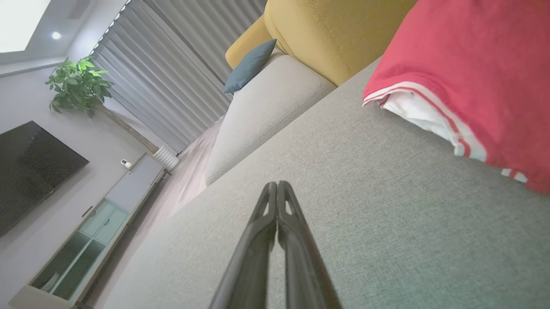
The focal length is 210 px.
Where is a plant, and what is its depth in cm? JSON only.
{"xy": [77, 84], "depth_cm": 256.4}
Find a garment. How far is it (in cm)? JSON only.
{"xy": [472, 64], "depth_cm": 14.7}
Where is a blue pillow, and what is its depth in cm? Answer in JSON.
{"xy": [249, 66], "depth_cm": 162.1}
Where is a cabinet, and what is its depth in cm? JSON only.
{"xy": [99, 223], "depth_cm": 204.1}
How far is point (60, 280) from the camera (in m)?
1.675
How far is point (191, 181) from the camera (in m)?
2.219
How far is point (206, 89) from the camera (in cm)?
365.7
